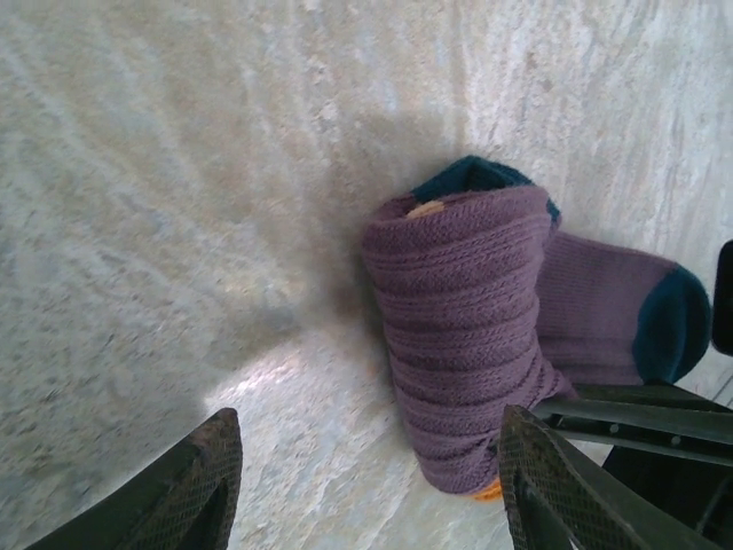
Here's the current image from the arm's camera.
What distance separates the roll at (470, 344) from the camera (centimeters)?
10.8cm
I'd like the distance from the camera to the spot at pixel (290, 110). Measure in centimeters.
10.6cm
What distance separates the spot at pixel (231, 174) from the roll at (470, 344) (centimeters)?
6.8cm
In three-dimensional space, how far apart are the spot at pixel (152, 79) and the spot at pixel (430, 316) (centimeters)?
7.8cm
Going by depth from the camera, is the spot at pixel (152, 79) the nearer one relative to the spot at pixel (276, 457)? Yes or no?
yes
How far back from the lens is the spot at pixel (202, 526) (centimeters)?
7.9cm
